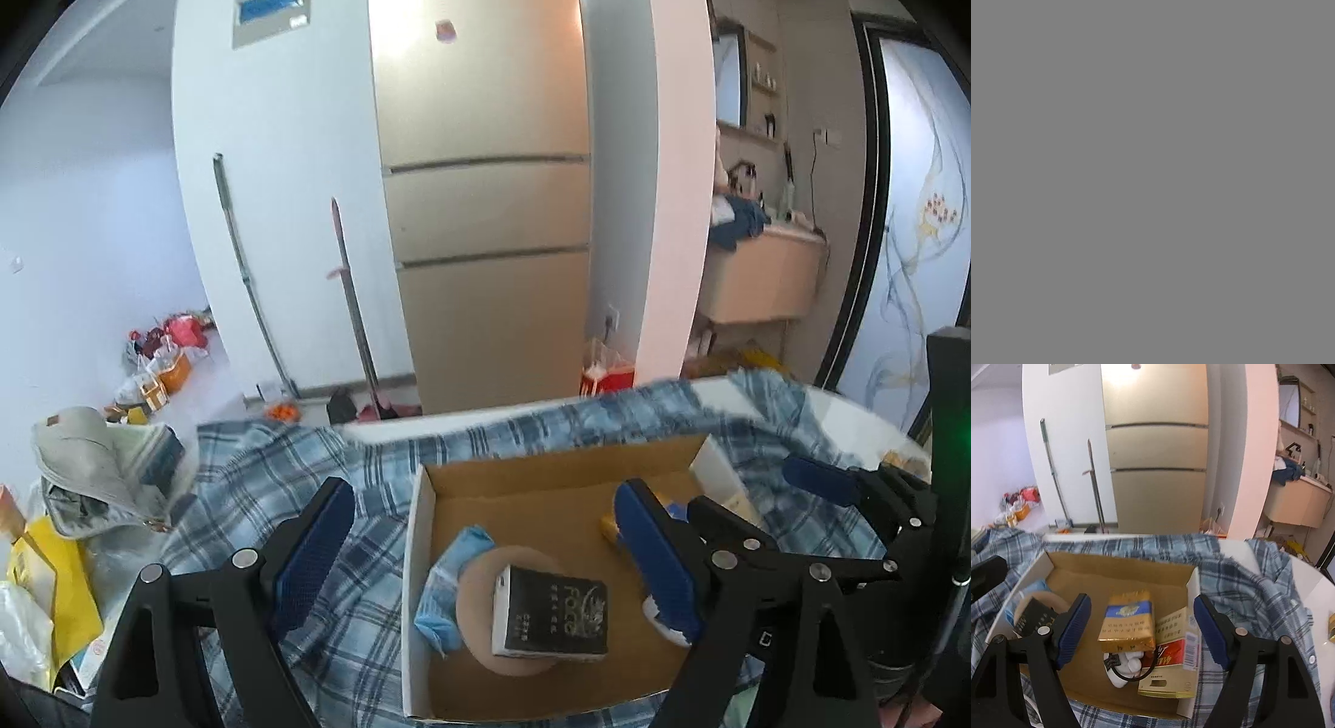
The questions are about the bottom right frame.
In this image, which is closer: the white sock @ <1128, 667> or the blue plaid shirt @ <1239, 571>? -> white sock
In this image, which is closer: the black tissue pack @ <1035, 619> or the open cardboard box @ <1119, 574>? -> black tissue pack
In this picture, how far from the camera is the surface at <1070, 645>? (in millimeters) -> 70
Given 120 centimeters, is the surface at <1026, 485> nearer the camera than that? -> No.
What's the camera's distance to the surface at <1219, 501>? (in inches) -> 52.2
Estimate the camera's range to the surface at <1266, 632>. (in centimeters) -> 16.3
